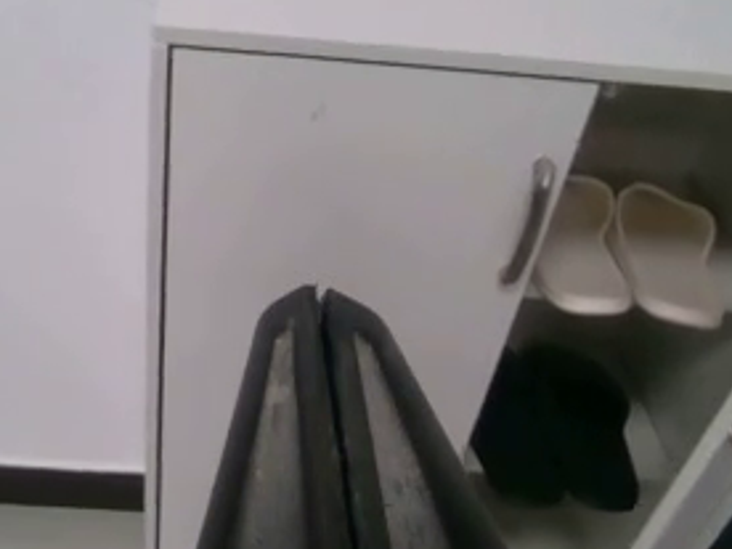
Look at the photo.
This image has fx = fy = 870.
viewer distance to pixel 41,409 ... 0.951 meters
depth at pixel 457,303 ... 0.580 meters
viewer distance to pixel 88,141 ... 0.767 meters
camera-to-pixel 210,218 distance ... 0.508 meters
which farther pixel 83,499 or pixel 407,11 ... pixel 83,499
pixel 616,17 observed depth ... 0.554 meters
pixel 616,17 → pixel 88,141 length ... 0.450 meters
